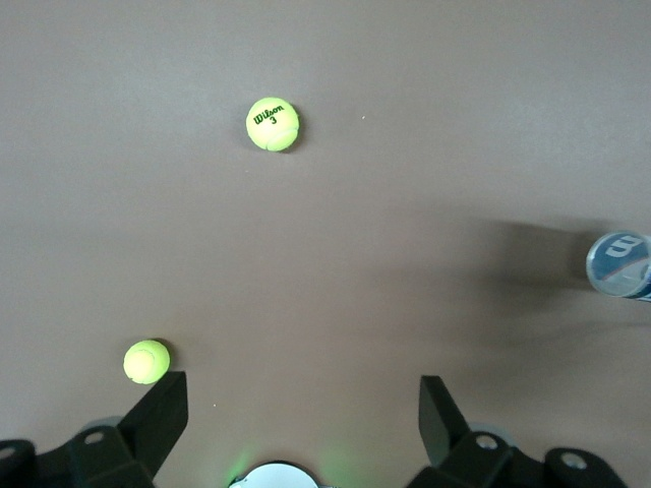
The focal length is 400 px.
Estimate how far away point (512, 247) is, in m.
0.58
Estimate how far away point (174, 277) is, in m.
0.62
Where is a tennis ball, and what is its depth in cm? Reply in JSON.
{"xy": [272, 119], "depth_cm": 49.8}
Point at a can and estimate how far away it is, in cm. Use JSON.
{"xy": [617, 258], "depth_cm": 48.2}
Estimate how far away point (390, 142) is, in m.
0.56
